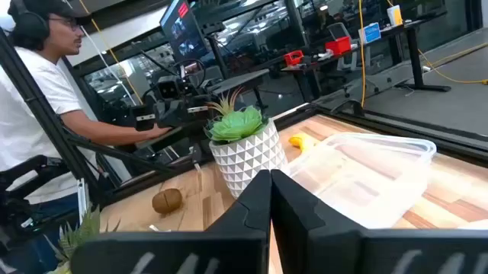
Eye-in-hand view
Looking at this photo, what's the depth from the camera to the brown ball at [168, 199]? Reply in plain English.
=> The brown ball at [168, 199] has a depth from the camera of 533 mm.
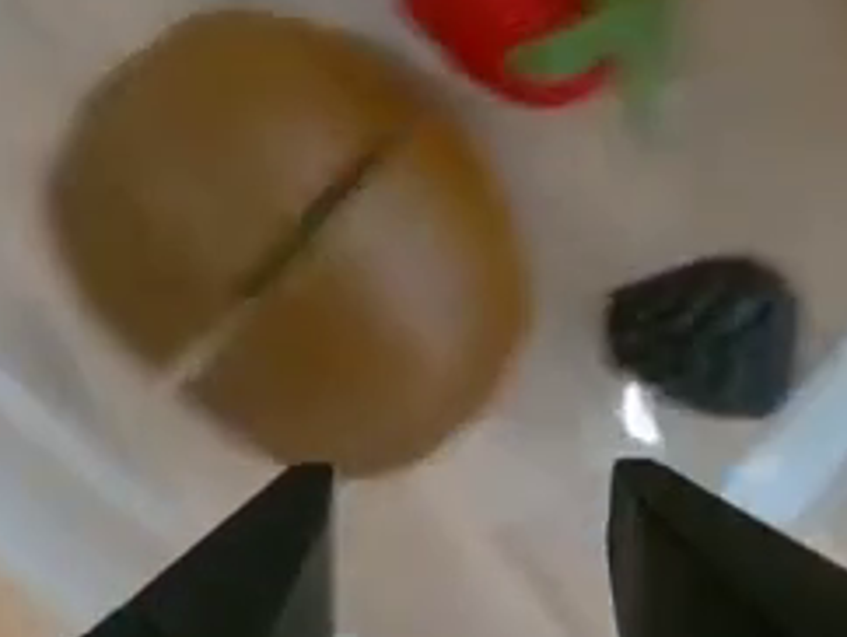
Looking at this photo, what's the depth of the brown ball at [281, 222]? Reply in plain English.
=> The brown ball at [281, 222] has a depth from the camera of 134 mm.
